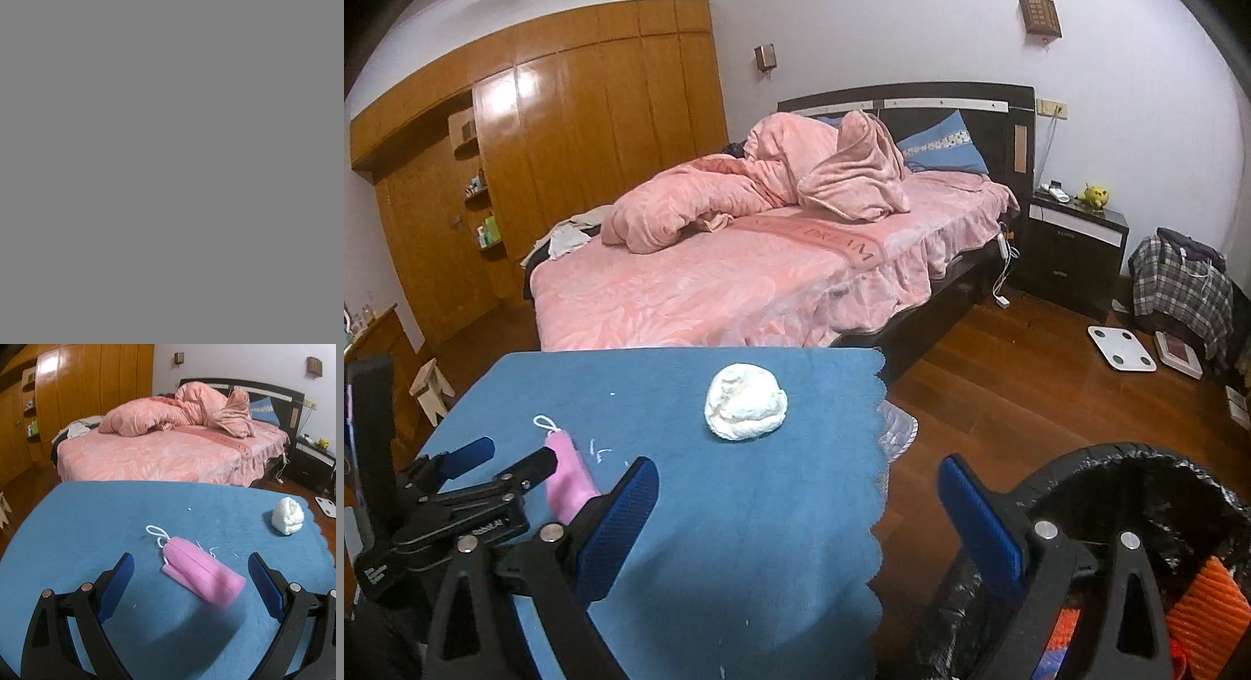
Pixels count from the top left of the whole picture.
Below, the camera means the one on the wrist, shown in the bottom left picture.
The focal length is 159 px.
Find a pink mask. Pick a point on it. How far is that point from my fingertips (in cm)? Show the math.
Where the fingertips would meet: pixel (191, 555), depth ≈ 13.1 cm
Pink mask: pixel (203, 573), depth ≈ 14.3 cm
Ahead = object depth - fingertip depth = 14.3 - 13.1 = 1.2 cm
Right of the fingertips ≈ 1.1 cm
Down from the fingertips ≈ 2.1 cm
Straight-line distance = √(ahead² + right² + down²) = √(1.2² + 1.1² + 2.1²) = 2.7 cm
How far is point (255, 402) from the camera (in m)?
1.430
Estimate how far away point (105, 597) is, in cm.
6.5
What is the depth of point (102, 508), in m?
0.235
